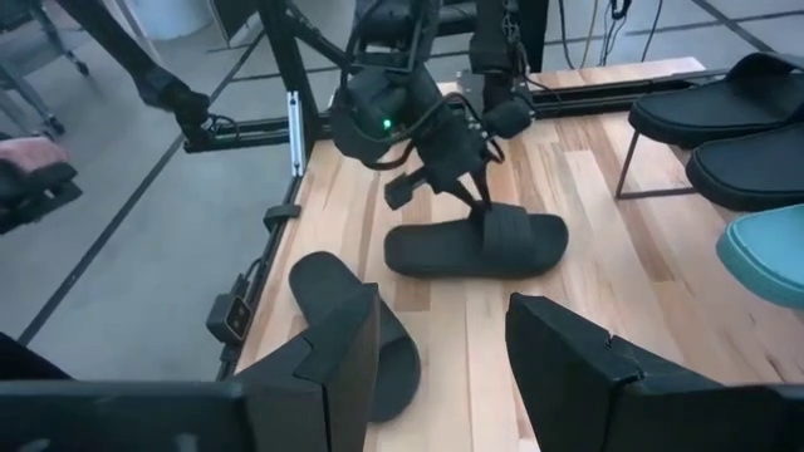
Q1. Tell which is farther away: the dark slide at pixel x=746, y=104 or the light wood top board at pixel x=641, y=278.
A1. the light wood top board

